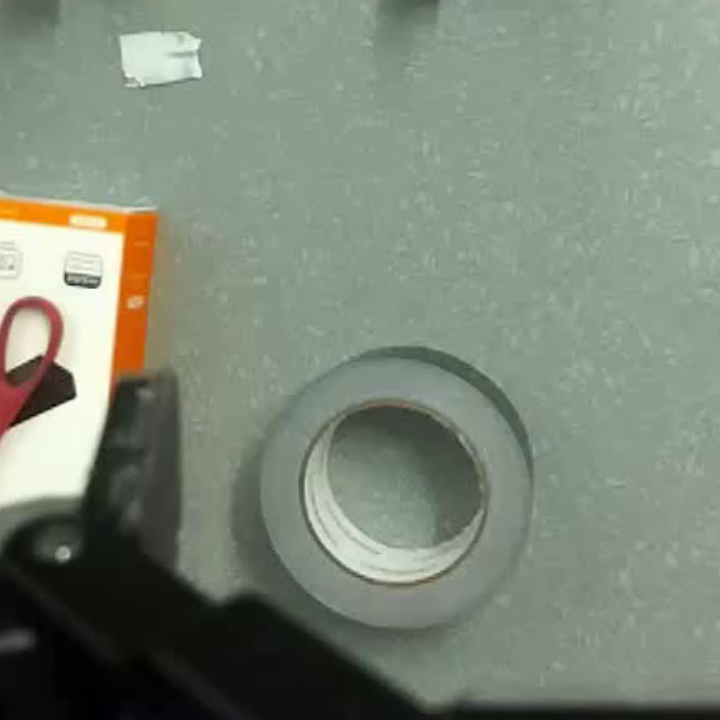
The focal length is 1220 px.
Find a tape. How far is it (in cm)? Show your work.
Location: (382, 583)
Opposite edges: (260, 494), (529, 482)
Size in the image = sqrt((529 - 260)**2 + (494 - 482)**2) = 269 px
Real size ~ 11.9 cm
Distance = focal length * real size / size in the image = 1220 * 11.9 / 269 = 54.0 cm
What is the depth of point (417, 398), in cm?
51.4
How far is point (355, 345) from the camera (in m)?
0.58
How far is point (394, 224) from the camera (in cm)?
56.8
